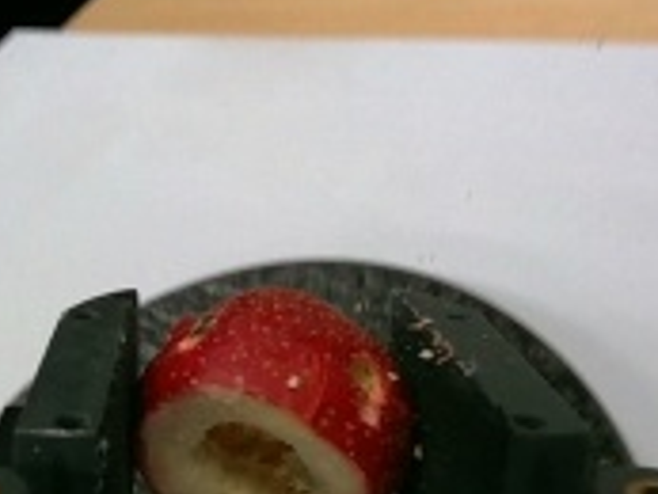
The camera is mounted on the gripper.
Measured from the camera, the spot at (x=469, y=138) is thirty-two centimetres away.
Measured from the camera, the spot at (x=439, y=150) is thirty-two centimetres away.
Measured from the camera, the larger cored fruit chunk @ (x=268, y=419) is nine centimetres away.
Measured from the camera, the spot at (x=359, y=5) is forty-four centimetres away.
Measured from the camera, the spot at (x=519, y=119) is thirty-two centimetres away.
